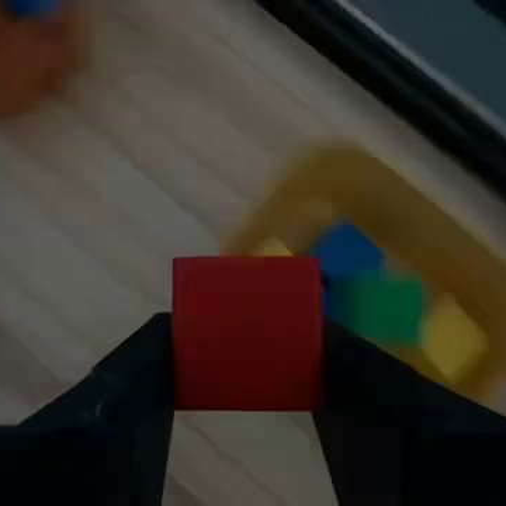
Operator: What's the grasp width for the red block at pixel (245, 300) in cm? Number only.
Robot: 2.9
Operator: distance from camera to the yellow bin at pixel (342, 184) in cm? Number only.
Robot: 23.9
